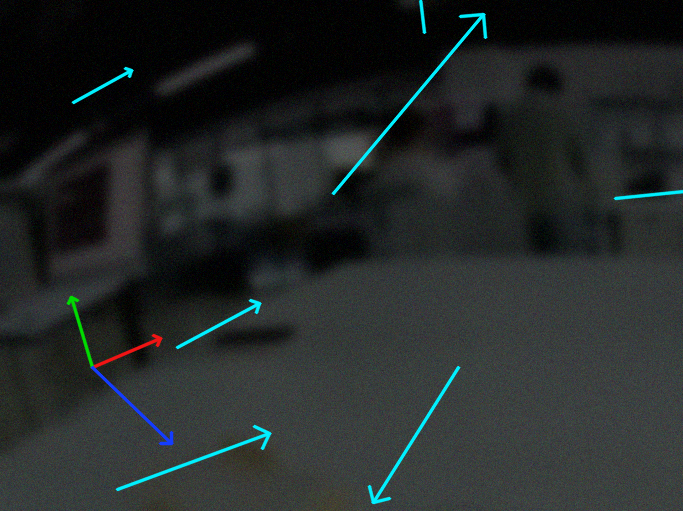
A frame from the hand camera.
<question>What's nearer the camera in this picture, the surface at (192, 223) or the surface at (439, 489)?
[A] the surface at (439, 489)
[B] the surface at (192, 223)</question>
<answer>[A]</answer>
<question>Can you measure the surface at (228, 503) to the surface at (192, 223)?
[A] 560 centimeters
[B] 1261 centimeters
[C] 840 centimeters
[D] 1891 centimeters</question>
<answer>[A]</answer>
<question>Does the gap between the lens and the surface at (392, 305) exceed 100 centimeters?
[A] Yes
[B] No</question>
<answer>[B]</answer>
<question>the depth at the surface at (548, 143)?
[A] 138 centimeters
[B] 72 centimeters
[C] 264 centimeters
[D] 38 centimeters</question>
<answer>[C]</answer>
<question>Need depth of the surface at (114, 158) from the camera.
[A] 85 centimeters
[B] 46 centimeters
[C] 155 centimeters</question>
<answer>[A]</answer>
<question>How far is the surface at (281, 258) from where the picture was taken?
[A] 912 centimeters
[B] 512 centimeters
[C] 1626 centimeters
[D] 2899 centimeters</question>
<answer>[B]</answer>
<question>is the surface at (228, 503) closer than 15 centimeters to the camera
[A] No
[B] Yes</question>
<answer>[A]</answer>
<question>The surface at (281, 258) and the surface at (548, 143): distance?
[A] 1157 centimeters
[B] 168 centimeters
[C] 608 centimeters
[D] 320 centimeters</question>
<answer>[D]</answer>
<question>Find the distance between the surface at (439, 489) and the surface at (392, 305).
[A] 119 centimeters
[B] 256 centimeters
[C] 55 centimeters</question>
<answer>[C]</answer>
